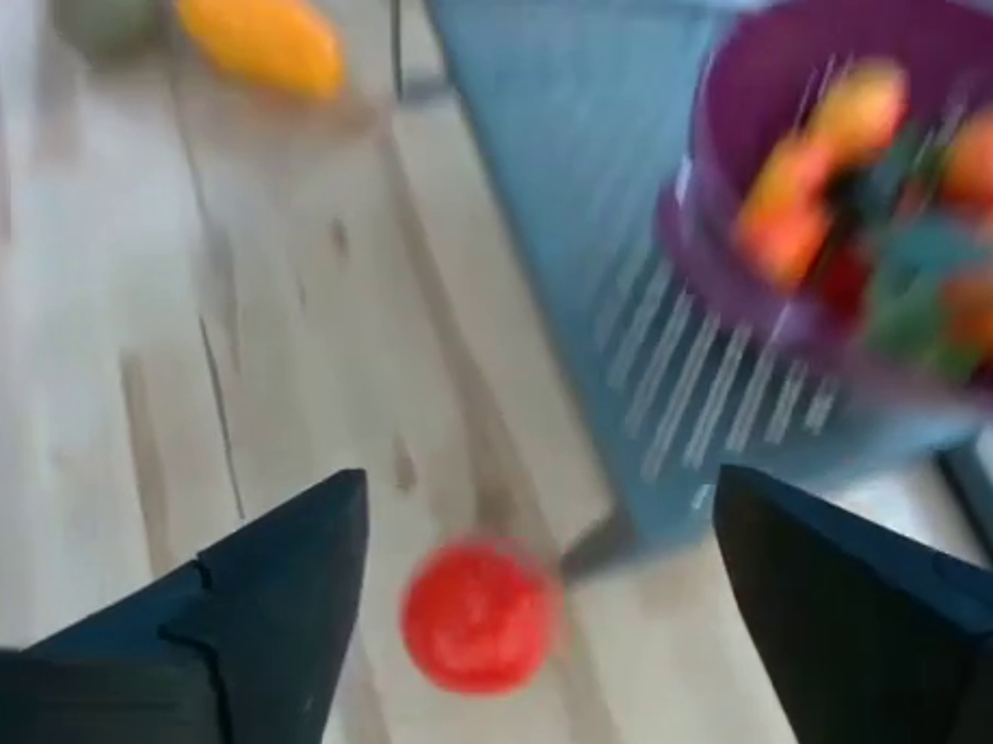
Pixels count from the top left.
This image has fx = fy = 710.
You point straight at the red ball located at 483,595 after moving 13 mm to the left and 106 mm down.
In this image, the purple bowl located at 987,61 sits on the gripper's right.
Distance from the fingertips to the orange fruit located at 267,40: 389 mm.
The TCP, moving up or down in the tool frame to center on the purple bowl, needs to go 75 mm up.
